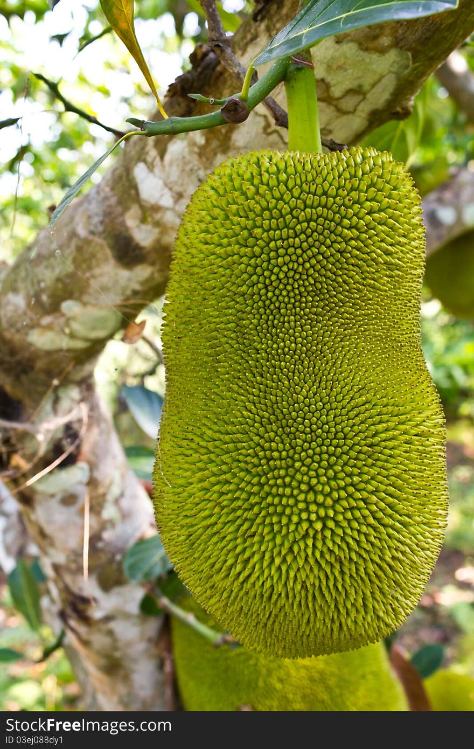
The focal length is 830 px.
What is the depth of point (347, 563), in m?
0.633
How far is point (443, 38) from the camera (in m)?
0.679
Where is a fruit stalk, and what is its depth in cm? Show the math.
Pixel: (302, 105)
Edge pixels: (299, 54), (305, 151)
Size in the image = √((305 − 299)² + (151 − 54)²) = 97 px
Real size ≈ 7.9 cm
Depth = focal length × real size ÷ size in the image = 830 × 7.9 ÷ 97 = 67.6 cm
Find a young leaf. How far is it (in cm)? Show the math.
Pixel: (84, 180)
Edge pixels: (49, 228), (132, 130)
Size in the image = √((132 − 49)² + (228 − 130)²) = 128 px
Real size ≈ 9.3 cm
Depth = focal length × real size ÷ size in the image = 830 × 9.3 ÷ 128 = 60.3 cm
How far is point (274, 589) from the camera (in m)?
0.636
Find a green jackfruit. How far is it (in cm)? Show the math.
Pixel: (300, 403)
Edge pixels: (297, 155), (304, 654)
Size in the image = √((304 − 297)² + (654 − 155)²) = 499 px
Real size ≈ 39.2 cm
Depth = focal length × real size ÷ size in the image = 830 × 39.2 ÷ 499 = 65.2 cm
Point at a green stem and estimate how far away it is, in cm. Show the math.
Pixel: (216, 116)
Edge pixels: (146, 134), (285, 74)
Size in the image = √((285 − 146)² + (134 − 74)²) = 151 px
Real size ≈ 11.0 cm
Depth = focal length × real size ÷ size in the image = 830 × 11.0 ÷ 151 = 60.5 cm
